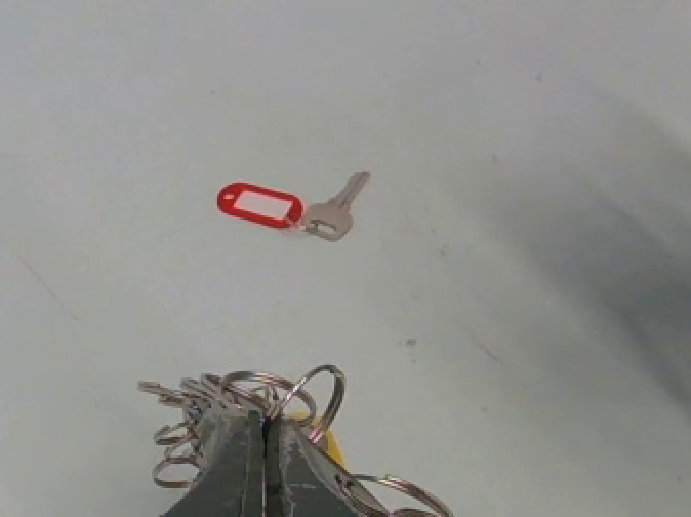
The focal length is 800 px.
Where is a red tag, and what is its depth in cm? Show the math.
Position in the image: (261, 206)
Endpoints: (220, 194), (300, 215)
Span in the image = √((300 - 220)² + (215 - 194)²) = 83 px
Actual span ≈ 4.7 cm
Depth = focal length × actual span / span in the image = 800 × 4.7 / 83 = 45.3 cm
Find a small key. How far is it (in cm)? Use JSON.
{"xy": [331, 218], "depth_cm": 42.3}
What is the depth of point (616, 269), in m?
0.390
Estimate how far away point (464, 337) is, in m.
0.373
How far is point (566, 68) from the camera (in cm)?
48.2
